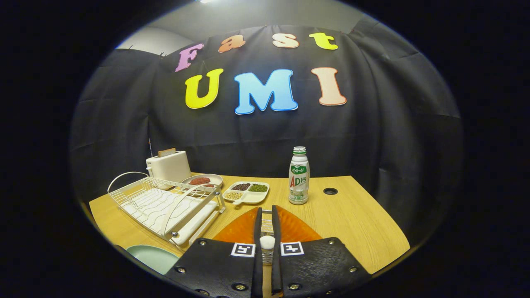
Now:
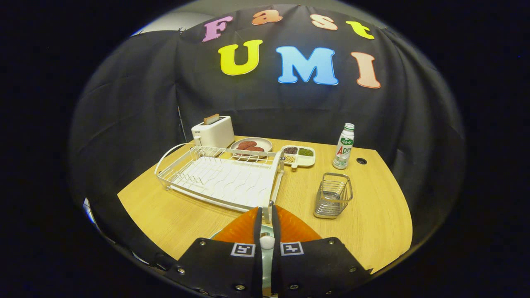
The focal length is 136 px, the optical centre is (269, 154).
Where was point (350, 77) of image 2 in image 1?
[312, 97]
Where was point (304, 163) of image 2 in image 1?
[251, 199]
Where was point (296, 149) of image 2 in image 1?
[249, 185]
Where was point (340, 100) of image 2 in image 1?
[302, 126]
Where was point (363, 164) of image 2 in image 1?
[333, 195]
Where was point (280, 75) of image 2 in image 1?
[237, 106]
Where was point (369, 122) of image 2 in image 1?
[337, 146]
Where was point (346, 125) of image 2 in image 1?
[295, 149]
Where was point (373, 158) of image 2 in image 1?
[347, 185]
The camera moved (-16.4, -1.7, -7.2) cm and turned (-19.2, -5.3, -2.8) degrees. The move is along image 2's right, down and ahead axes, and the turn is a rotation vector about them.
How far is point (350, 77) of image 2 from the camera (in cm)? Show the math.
In image 1: (312, 97)
Lens distortion: too large to triangulate
Depth ≈ 54.9 cm
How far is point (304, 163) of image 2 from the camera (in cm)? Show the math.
In image 1: (251, 199)
Lens distortion: too large to triangulate
Depth ≈ 52.9 cm
